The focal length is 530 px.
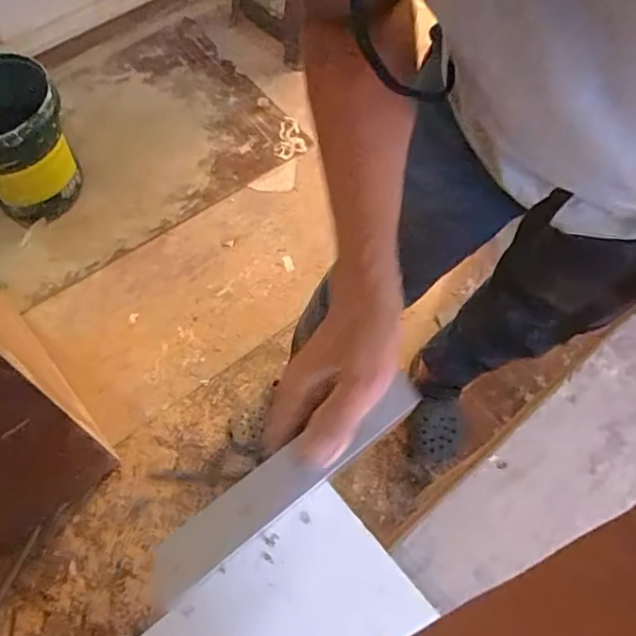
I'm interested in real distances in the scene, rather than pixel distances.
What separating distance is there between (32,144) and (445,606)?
1.295m

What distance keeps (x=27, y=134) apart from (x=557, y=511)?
128.9 cm

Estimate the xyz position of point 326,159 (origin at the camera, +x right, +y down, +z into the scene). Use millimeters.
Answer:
(4, -126, 432)

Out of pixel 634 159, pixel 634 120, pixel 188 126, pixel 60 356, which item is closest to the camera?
pixel 634 120

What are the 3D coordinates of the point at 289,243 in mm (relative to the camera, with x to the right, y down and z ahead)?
(-85, -196, 1421)

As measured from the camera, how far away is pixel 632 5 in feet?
0.754

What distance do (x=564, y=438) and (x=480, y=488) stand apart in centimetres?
7.4

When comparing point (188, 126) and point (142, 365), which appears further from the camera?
point (188, 126)

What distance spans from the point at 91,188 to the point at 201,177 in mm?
329

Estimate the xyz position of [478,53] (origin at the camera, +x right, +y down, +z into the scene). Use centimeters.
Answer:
(8.3, -14.1, 30.6)

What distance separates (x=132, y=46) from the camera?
1783 millimetres

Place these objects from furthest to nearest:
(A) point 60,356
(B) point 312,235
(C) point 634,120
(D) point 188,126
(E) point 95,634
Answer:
(D) point 188,126
(B) point 312,235
(A) point 60,356
(E) point 95,634
(C) point 634,120

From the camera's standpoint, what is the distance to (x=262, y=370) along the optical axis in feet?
4.063

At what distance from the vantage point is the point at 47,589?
3.086 ft

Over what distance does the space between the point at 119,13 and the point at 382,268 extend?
194.7cm

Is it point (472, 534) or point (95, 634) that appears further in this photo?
point (95, 634)

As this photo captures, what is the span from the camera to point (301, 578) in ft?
1.064

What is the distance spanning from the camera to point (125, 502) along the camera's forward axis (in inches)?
41.52

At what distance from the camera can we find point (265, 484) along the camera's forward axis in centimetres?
33.1

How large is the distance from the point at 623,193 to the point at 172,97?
1.598 metres

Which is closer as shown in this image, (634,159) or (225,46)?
(634,159)

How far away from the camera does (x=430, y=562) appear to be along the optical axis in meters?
0.351

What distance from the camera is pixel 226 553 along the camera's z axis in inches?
12.17
